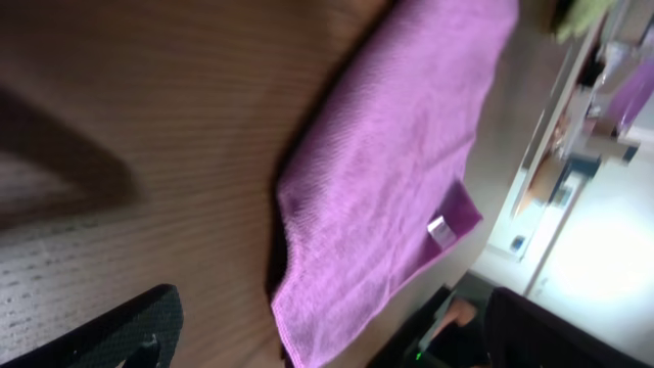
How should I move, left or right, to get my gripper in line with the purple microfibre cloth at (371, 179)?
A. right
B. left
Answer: A
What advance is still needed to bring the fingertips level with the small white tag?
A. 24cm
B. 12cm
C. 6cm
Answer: A
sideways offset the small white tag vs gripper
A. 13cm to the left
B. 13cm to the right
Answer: B
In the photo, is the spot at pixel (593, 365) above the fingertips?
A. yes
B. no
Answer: B
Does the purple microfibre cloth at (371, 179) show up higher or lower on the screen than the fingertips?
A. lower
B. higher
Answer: B
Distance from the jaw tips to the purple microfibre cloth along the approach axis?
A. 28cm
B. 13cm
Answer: B
